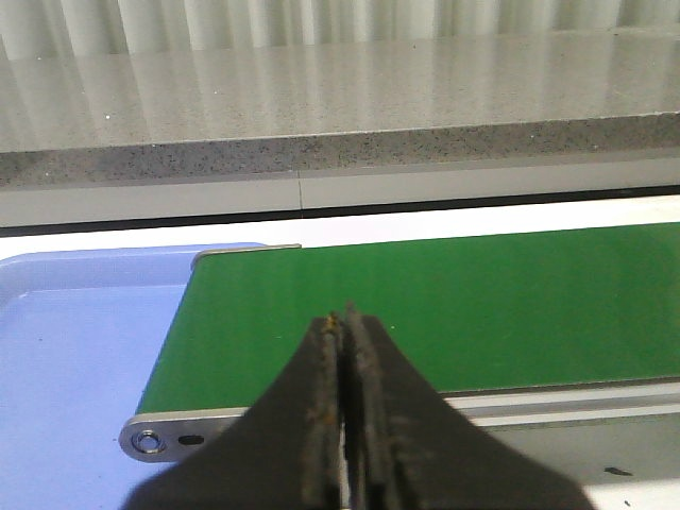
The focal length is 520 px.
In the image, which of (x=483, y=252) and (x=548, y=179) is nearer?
(x=483, y=252)

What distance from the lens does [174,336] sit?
0.30 m

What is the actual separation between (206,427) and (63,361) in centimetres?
19.3

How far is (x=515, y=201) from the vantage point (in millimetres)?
570

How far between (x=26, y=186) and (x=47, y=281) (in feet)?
0.44

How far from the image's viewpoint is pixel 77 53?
3.176 ft

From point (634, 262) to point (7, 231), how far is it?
0.58 meters

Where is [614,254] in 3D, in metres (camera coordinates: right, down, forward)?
(0.182, 0.015, 0.350)

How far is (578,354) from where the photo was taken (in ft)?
0.88

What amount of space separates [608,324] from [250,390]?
0.639ft

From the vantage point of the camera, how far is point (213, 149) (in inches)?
20.49

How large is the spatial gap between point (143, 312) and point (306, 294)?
17.0 centimetres

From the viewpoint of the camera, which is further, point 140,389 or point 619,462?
point 140,389

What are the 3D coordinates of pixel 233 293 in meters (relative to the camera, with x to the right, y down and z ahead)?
(-0.069, 0.040, 0.332)

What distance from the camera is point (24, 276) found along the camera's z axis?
0.45 meters

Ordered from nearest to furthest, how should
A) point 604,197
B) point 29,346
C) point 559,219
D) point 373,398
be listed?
point 373,398 → point 29,346 → point 559,219 → point 604,197

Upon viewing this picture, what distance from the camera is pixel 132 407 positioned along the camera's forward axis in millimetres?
337

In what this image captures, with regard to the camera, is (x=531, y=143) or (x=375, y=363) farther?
(x=531, y=143)

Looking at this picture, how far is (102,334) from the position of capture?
1.323 ft

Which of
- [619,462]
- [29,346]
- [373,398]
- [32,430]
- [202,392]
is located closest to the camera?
[373,398]

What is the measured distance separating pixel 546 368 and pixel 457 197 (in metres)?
0.33

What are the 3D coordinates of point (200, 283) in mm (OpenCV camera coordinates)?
(-93, 34, 344)

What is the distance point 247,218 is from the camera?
56.7cm
